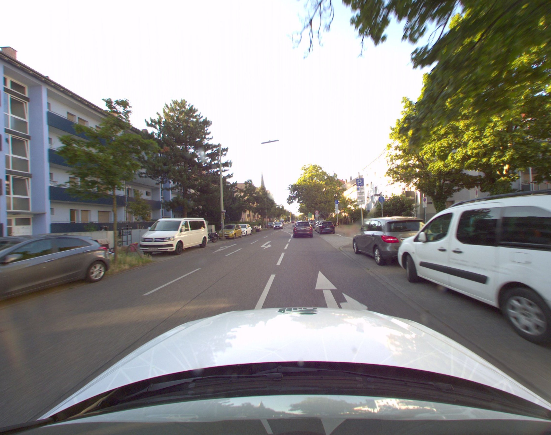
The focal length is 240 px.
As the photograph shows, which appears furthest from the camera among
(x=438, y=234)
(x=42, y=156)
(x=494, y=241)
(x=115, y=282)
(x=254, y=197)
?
(x=254, y=197)

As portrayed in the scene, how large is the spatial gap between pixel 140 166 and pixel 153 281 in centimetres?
627

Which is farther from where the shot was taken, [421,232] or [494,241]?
[421,232]

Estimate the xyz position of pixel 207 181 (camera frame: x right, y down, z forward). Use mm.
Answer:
(-6447, -3473, 23511)

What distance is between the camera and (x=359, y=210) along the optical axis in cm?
4710

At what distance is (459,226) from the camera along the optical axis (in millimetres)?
3764

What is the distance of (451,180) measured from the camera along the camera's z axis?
68.2 ft

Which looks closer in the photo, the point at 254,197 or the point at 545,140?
the point at 545,140

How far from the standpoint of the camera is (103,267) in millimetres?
7769

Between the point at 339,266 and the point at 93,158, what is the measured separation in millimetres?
8483

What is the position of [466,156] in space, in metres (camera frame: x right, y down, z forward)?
(12.81, -4.01, 14.73)

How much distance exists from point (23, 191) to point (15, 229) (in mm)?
3001

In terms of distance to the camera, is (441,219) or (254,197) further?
(254,197)

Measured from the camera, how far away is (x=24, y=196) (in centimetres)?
1890

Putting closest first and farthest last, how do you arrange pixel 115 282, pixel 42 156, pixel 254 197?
pixel 115 282 < pixel 42 156 < pixel 254 197

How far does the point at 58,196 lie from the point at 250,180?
21067 mm

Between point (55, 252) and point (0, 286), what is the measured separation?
4298mm

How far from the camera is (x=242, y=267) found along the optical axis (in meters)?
7.99

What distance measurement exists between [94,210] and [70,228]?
4092 millimetres

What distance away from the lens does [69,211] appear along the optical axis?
70.5 ft

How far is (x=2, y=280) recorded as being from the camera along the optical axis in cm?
315

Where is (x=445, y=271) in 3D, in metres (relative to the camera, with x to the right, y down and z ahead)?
(3.05, 0.96, 3.98)

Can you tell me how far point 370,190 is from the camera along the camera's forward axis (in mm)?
45879
